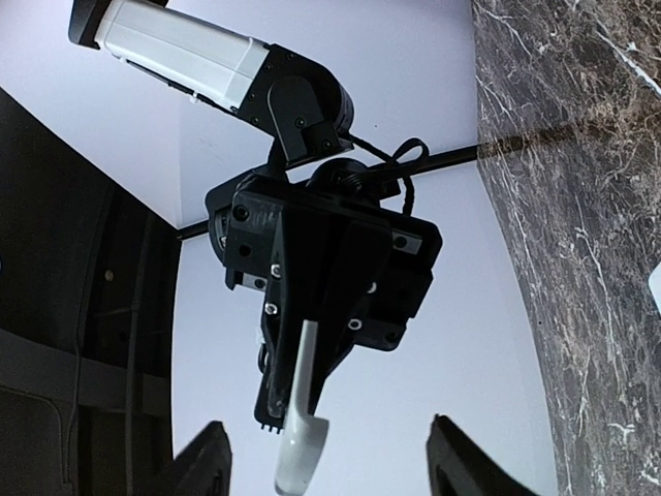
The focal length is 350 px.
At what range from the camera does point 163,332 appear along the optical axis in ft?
8.34

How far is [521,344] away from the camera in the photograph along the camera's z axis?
658 mm

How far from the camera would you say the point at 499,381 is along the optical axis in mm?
645

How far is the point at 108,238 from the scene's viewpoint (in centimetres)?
233.7

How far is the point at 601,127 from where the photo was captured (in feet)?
0.79

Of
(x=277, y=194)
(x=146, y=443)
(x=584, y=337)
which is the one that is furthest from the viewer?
(x=146, y=443)

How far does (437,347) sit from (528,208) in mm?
363

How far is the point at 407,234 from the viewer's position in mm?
164

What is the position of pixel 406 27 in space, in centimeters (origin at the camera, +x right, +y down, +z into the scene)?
(16.2, -42.4, 57.4)

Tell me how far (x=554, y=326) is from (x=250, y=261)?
21.20 inches

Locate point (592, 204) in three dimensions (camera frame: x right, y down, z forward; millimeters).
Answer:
(288, -48, 299)

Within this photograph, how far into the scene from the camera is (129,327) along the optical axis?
2.32 metres

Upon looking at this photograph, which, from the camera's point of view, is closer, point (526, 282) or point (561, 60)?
point (561, 60)

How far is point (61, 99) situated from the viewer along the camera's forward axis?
0.60 m

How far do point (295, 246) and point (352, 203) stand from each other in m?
0.04

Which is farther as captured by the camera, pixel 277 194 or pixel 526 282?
pixel 526 282

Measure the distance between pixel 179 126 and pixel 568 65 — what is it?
765 mm
